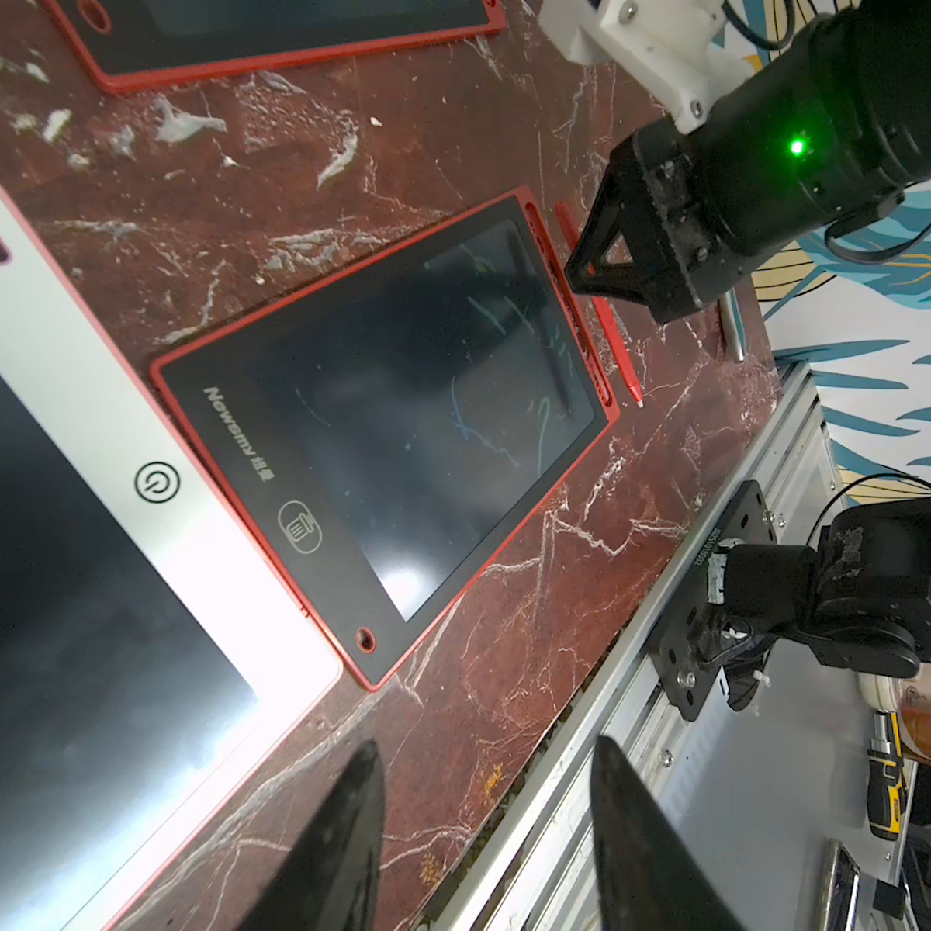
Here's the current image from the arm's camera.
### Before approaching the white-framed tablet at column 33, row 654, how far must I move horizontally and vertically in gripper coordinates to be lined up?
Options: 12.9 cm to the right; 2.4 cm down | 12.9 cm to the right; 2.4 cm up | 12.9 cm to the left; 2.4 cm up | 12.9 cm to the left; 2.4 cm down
12.9 cm to the left; 2.4 cm down

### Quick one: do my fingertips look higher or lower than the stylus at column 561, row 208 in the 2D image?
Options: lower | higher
lower

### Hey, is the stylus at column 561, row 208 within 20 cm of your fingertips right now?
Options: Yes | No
No

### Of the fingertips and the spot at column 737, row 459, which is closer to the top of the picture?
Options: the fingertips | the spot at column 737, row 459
the spot at column 737, row 459

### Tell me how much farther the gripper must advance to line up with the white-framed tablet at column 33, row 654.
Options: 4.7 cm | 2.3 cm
4.7 cm

